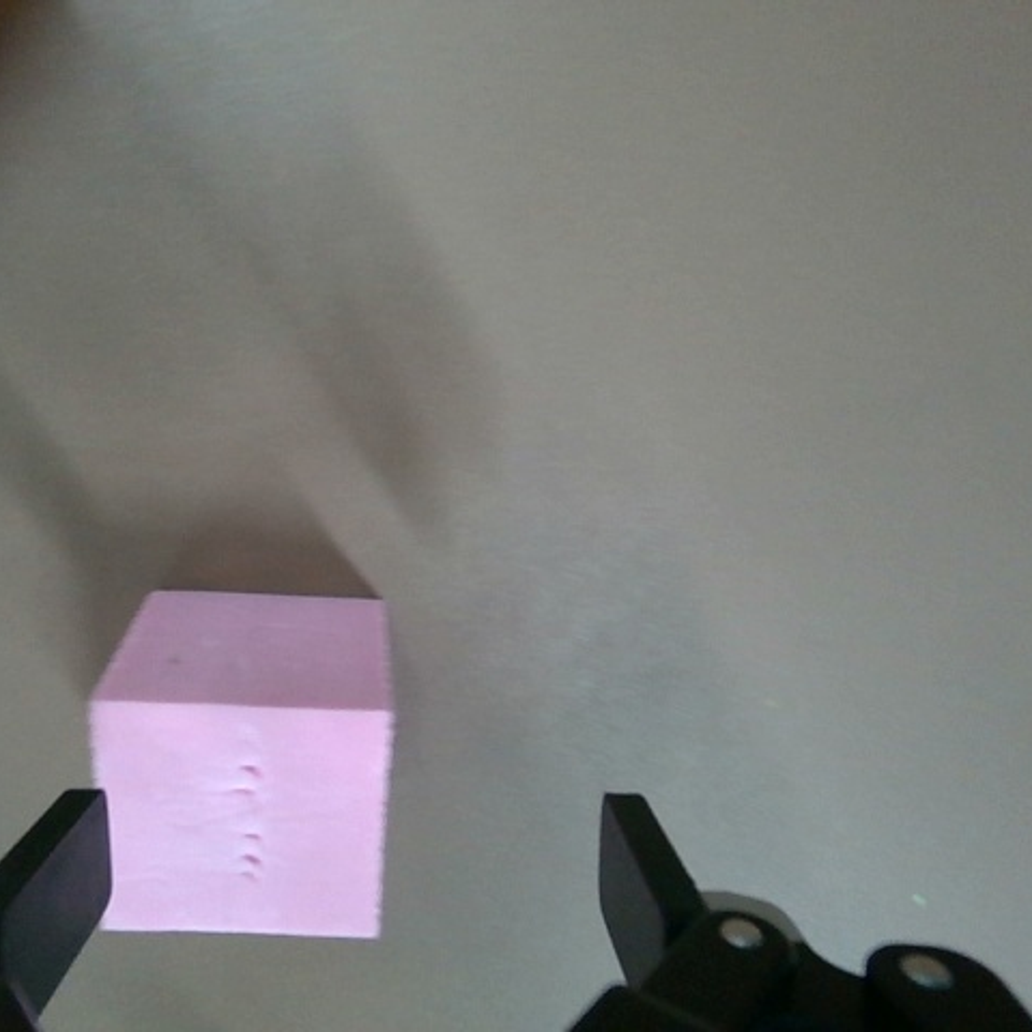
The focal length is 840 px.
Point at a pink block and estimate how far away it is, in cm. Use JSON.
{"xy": [248, 785], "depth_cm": 17.8}
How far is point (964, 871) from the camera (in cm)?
27.3
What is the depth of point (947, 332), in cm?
21.6
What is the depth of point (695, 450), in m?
0.222
